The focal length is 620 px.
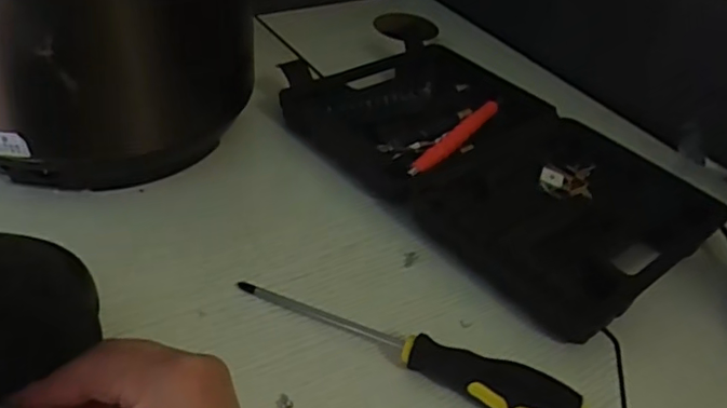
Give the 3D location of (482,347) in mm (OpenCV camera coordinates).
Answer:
(77, 93, 401)

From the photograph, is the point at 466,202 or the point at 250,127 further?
the point at 250,127

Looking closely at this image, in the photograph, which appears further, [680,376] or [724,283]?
[724,283]

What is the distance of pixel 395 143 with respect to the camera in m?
0.542

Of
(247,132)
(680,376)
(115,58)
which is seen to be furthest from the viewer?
(247,132)

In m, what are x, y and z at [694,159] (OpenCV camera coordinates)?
(0.303, -0.041, 0.570)

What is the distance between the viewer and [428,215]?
46.6 centimetres

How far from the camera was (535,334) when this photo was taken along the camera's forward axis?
0.410 metres

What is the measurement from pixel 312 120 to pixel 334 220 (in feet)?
0.383

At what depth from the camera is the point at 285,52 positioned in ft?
2.226

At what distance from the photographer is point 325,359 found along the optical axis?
0.380 m

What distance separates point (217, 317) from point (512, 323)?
193mm

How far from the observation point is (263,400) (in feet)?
1.148

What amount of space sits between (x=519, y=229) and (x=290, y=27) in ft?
1.309

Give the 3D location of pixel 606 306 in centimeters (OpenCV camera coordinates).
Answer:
(16.2, 6.8, 41.2)

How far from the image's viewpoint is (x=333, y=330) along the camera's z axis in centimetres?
39.9

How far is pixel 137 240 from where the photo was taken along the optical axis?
441mm

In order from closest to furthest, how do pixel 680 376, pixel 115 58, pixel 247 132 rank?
1. pixel 680 376
2. pixel 115 58
3. pixel 247 132

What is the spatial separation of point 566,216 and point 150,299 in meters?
0.309

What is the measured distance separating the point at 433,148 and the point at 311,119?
0.112 m

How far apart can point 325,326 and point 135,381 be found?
0.607 feet

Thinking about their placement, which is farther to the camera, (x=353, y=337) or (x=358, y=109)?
(x=358, y=109)

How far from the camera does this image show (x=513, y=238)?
0.451m
